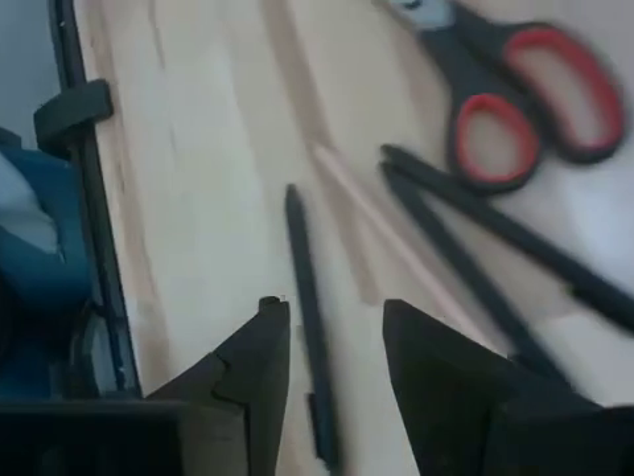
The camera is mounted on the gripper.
For a viewer looking at a mirror reflection of this photo, which item sits on the left-hand side, the red-handled scissors at (x=528, y=91) or the orange pencil at (x=396, y=243)? Answer: the red-handled scissors
To slide the red-handled scissors at (x=528, y=91) away from the centre of the photo, which side of it should you push on, right or left? Answer: left
Scanning upward from the bottom edge of the image, which of the orange pencil at (x=396, y=243) or the red-handled scissors at (x=528, y=91) do you hit first? Answer: the orange pencil
